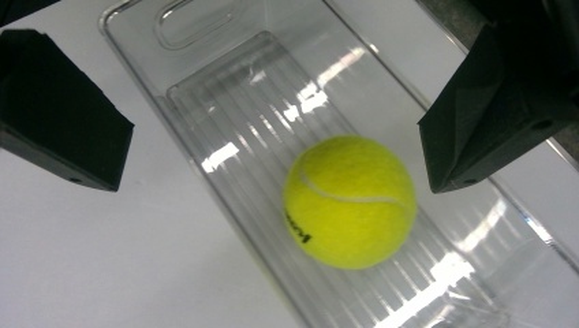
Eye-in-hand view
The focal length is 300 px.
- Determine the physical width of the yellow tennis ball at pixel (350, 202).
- I'd say 6.1cm.
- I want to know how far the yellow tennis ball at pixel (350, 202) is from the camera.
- Approximately 12.7cm.
